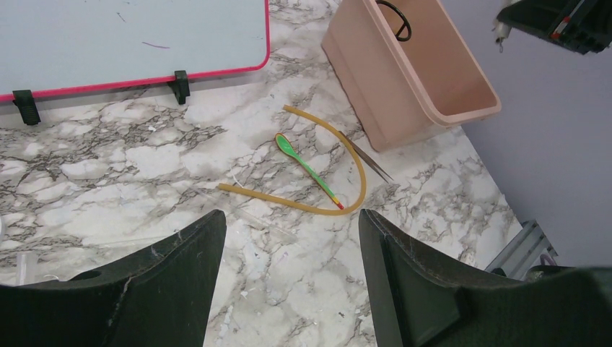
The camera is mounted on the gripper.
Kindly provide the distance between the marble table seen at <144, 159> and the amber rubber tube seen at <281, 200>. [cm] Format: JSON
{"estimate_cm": 17}
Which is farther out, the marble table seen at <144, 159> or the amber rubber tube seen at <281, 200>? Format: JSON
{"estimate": "amber rubber tube"}
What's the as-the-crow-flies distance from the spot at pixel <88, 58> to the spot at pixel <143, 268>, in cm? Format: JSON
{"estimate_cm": 34}
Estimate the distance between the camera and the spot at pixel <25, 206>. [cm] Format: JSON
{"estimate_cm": 29}
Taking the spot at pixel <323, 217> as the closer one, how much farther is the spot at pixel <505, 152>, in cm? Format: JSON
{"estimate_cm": 27}
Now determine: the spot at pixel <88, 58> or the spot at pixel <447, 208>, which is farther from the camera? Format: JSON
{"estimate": "spot at pixel <447, 208>"}
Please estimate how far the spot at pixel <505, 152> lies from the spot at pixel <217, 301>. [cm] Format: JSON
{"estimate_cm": 69}
